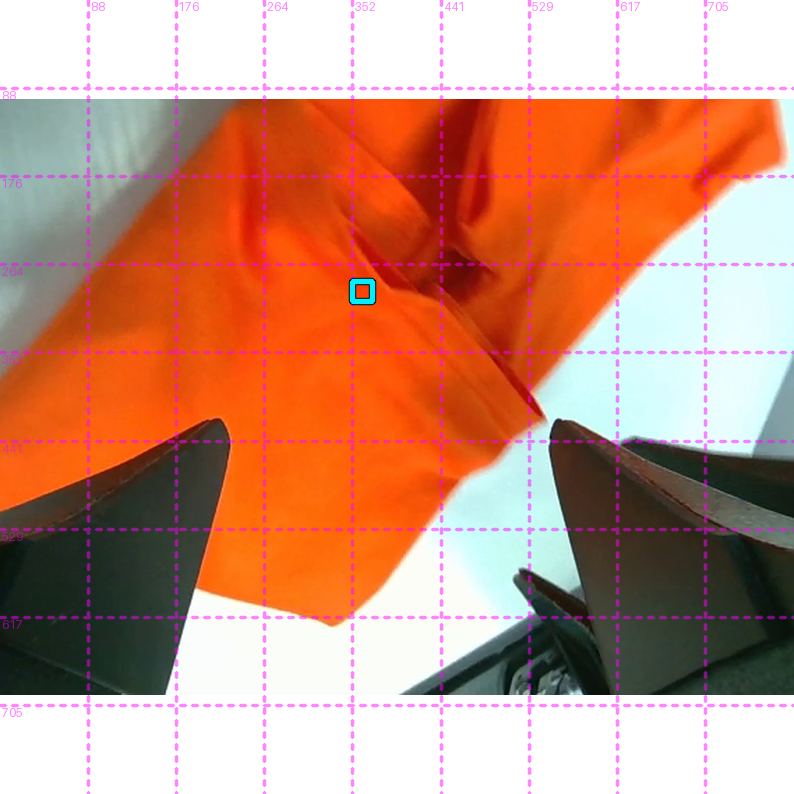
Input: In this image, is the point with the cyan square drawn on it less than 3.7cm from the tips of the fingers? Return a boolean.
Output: false
